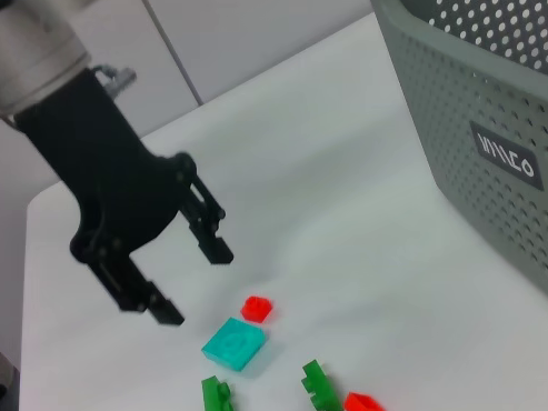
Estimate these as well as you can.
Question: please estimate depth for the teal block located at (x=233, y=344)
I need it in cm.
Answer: 43.3

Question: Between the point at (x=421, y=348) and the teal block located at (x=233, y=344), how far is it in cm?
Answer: 12.3

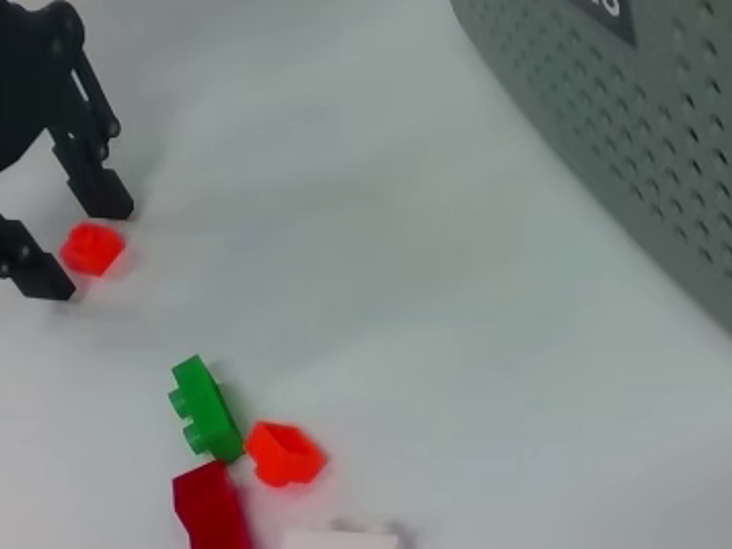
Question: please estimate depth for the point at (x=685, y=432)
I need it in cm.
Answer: 31.8

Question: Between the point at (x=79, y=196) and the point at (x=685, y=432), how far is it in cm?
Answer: 22.8

